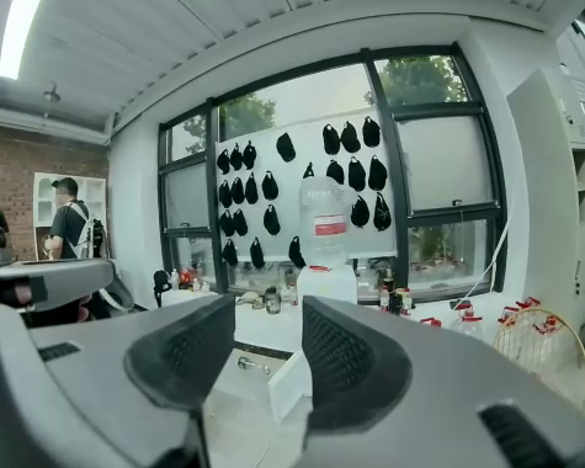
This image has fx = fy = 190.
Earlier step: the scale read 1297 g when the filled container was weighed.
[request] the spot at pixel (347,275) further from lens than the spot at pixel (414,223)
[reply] No.
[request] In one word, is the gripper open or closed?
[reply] Open
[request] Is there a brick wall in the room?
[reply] Yes, there is a brick wall on the left.
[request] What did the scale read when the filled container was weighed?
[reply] The scale read 1297 g.
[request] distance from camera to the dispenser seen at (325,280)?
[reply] 0.92 meters.
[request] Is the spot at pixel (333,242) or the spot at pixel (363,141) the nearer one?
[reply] The spot at pixel (333,242).
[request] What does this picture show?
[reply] A gripper's two jaws point into a bright room where rows of black items hang on a white panel in front of a large window, with bottles and jars below and a person standing off to the left.
